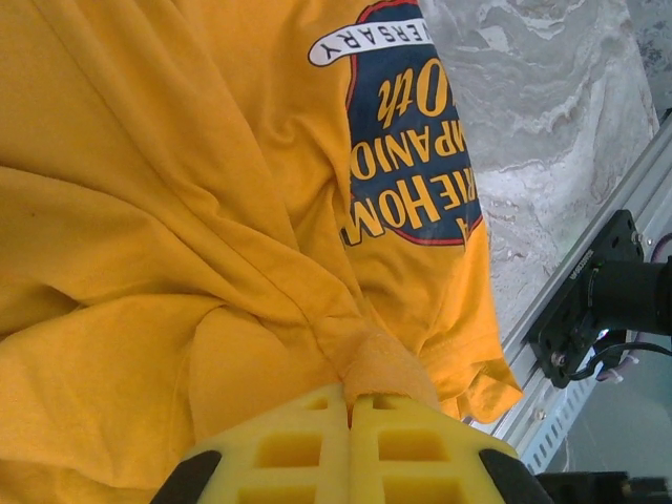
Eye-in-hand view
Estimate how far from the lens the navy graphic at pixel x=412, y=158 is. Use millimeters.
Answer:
257 millimeters
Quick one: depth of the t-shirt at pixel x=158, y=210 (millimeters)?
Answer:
165 millimeters
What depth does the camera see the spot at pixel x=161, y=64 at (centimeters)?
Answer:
16.3 centimeters
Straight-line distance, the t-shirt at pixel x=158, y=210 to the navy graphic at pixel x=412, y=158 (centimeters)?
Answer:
15.5 centimeters
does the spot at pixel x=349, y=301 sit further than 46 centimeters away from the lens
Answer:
no
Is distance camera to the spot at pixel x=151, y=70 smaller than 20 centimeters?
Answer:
yes
